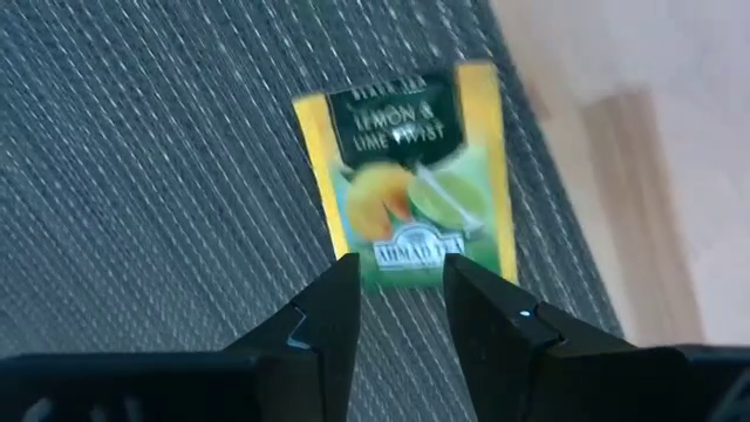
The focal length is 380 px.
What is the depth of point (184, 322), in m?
0.186
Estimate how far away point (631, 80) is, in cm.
10.7
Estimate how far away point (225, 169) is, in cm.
14.9
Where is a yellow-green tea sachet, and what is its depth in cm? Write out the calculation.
Pixel: (404, 140)
Edge pixels: (395, 80), (414, 284)
Size in pixels = √((414 - 395)² + (284 - 80)²) = 205 px
True size ≈ 7.3 cm
Distance from the camera = focal length · true size / size in pixels = 380 · 7.3 / 205 = 13.5 cm
